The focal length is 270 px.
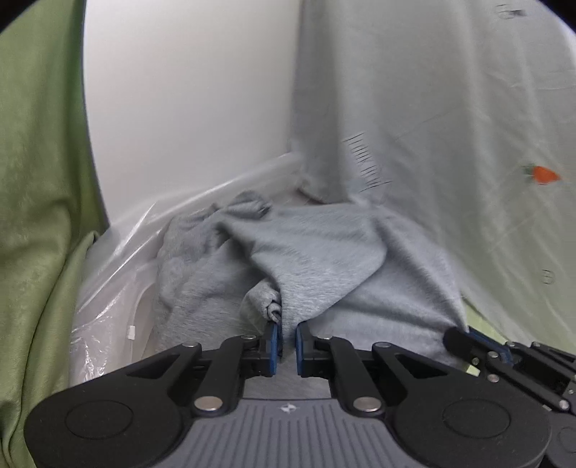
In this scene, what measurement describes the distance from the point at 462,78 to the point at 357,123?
20.4 centimetres

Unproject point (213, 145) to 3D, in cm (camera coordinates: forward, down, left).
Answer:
(37.6, -17.8, 11.4)

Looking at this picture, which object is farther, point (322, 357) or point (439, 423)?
point (322, 357)

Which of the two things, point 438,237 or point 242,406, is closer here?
point 242,406

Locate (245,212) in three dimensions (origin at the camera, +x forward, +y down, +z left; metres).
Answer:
(0.309, -0.057, 0.049)

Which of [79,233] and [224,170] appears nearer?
[79,233]

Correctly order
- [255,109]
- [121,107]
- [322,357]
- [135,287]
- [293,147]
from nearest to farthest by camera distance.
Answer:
[322,357]
[121,107]
[135,287]
[255,109]
[293,147]

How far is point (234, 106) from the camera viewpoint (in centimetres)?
36.9

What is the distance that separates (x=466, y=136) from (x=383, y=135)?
0.146 m

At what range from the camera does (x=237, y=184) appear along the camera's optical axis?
0.395m

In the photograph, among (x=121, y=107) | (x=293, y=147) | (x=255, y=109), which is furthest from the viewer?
(x=293, y=147)

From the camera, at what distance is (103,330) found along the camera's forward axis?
0.854 feet

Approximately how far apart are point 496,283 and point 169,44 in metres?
0.647

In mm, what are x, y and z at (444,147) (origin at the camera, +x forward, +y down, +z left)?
(354, -184, -255)

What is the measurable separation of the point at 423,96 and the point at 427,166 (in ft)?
0.398

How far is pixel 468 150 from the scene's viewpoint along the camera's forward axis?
32.7 cm

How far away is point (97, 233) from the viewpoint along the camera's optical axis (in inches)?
11.64

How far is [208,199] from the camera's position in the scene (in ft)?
1.220

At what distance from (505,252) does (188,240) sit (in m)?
0.496

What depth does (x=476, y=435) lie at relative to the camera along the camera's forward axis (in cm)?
4.0

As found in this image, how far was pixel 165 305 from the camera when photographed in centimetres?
24.9

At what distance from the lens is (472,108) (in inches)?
11.20

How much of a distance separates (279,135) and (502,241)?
455 mm
